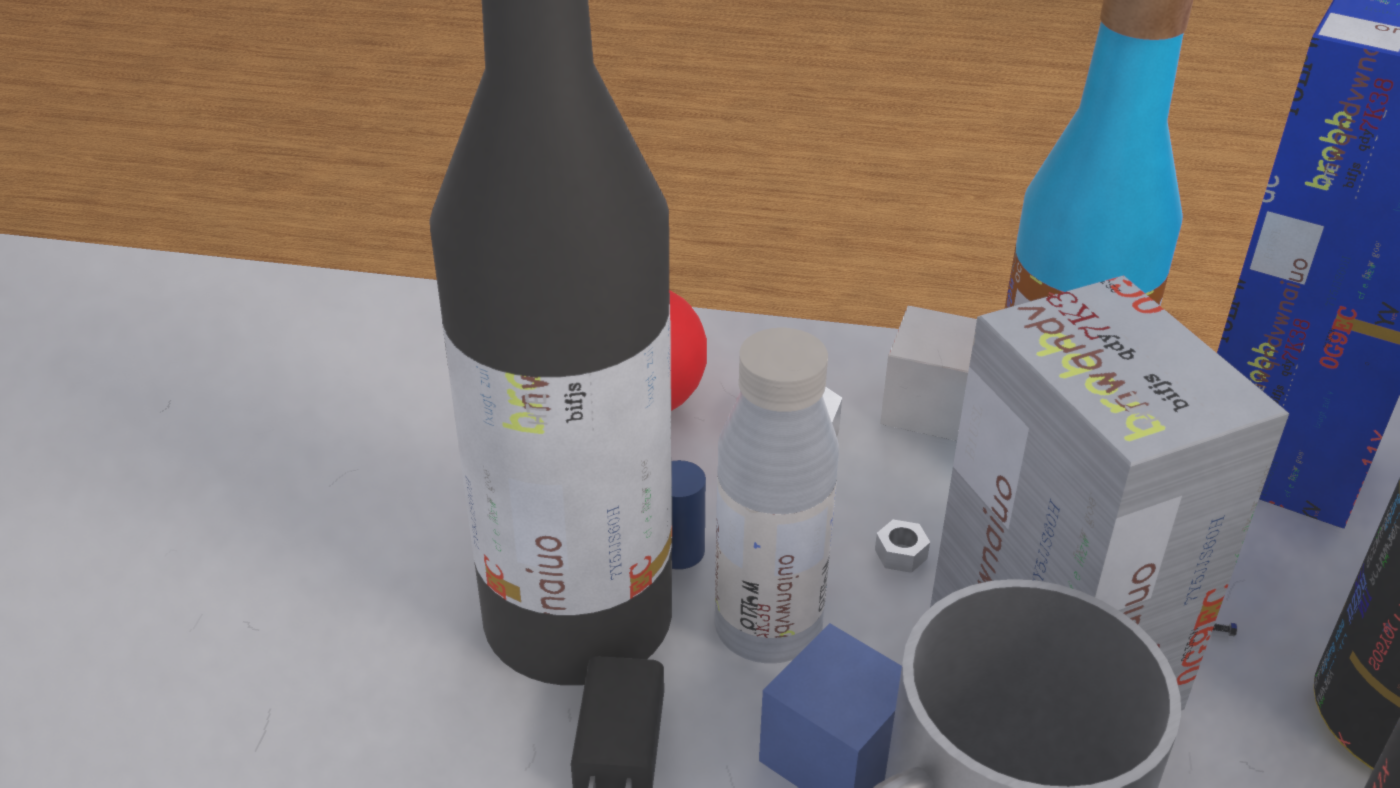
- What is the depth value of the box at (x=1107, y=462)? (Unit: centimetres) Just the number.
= 43
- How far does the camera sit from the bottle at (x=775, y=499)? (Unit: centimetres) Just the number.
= 49
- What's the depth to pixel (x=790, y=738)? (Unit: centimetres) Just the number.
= 49
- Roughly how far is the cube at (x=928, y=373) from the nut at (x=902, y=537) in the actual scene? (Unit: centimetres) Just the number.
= 8
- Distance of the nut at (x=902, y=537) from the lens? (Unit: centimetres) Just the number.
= 59
